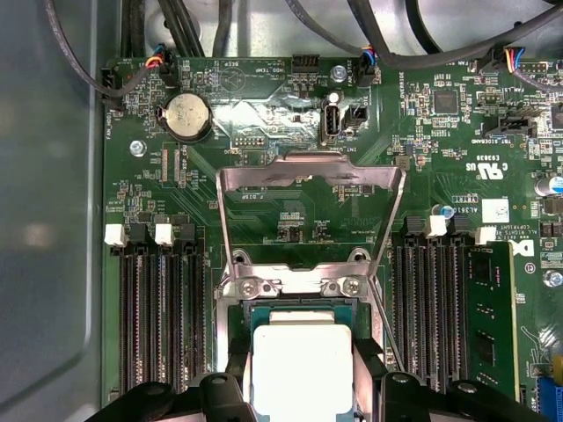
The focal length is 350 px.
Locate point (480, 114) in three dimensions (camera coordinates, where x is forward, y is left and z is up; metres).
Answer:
(0.167, -0.097, 0.049)

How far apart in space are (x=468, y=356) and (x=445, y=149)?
0.096 metres

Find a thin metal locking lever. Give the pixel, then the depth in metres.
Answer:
(387, 330), 0.151 metres

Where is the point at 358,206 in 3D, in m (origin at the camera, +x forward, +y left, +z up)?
(0.163, -0.036, 0.004)

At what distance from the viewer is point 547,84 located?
0.556ft

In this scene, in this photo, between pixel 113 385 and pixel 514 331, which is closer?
pixel 514 331

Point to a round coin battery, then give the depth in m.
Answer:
[187,116], 0.158 m

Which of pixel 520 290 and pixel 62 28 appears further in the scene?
pixel 520 290

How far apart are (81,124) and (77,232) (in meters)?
0.047

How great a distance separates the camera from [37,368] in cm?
11.8

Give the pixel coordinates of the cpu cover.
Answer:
(309, 164)

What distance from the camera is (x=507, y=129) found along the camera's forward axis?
15.7 cm

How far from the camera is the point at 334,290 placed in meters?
0.155

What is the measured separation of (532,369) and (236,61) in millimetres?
202

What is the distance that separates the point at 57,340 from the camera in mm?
130

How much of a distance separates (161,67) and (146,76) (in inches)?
0.74

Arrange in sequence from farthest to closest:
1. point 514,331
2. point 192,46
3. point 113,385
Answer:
point 192,46 → point 113,385 → point 514,331

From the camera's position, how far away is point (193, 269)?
15.7 cm

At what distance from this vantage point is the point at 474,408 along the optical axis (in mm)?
91

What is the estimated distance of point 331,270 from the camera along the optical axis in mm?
152
